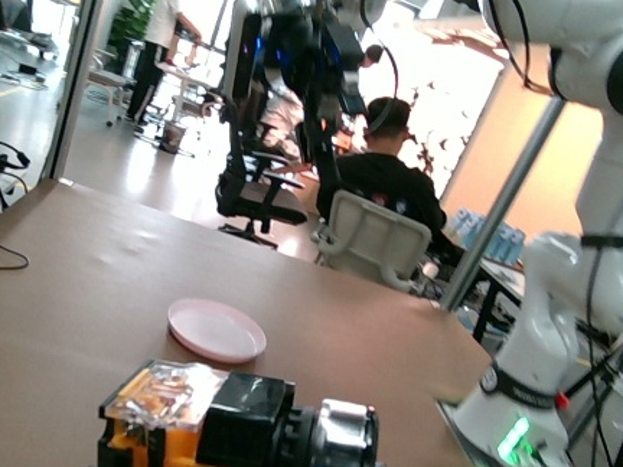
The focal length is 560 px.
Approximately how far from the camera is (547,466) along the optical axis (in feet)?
3.148

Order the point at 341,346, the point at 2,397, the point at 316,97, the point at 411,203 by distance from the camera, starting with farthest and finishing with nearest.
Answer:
1. the point at 411,203
2. the point at 341,346
3. the point at 2,397
4. the point at 316,97

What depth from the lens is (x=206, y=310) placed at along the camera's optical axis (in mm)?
1038

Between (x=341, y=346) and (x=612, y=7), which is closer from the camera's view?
(x=612, y=7)

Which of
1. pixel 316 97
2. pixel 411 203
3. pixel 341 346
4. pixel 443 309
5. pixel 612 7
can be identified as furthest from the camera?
pixel 411 203

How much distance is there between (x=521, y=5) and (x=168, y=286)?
0.773m

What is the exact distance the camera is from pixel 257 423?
0.128m

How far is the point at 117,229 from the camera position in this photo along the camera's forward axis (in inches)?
50.58

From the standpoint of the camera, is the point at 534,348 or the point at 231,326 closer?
the point at 534,348

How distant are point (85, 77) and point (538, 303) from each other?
3.655 ft

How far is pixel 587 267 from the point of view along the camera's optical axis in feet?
2.989

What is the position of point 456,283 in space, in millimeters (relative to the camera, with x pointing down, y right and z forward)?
(152, 431, 1702)

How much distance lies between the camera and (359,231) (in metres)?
2.411

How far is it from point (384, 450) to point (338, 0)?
25.46 inches

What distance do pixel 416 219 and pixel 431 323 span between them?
0.899m

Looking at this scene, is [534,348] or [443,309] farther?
[443,309]

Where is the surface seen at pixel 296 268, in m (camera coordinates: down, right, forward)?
(0.098, -0.043, 1.519)

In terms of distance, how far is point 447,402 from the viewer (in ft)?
3.661

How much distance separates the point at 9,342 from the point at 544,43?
0.824 meters

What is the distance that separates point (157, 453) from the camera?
125 mm

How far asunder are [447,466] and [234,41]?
2.360 ft

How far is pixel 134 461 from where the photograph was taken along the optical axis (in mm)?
129

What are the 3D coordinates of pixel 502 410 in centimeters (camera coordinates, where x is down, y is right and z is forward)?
(30.4, 32.7, 96.0)
